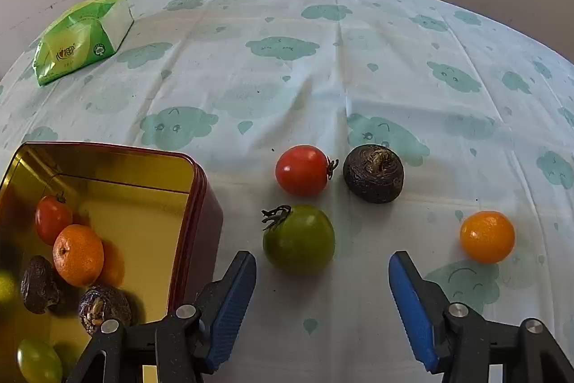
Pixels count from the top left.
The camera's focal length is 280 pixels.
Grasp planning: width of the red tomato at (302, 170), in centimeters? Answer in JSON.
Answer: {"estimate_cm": 3.1}
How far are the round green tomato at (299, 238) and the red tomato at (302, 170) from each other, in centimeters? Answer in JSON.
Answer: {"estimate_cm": 4.3}
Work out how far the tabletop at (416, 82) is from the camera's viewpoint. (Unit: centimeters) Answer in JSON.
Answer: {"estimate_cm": 24.5}
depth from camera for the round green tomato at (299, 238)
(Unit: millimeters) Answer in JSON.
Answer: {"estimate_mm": 129}
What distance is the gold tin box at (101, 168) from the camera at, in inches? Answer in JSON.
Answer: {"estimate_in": 5.3}
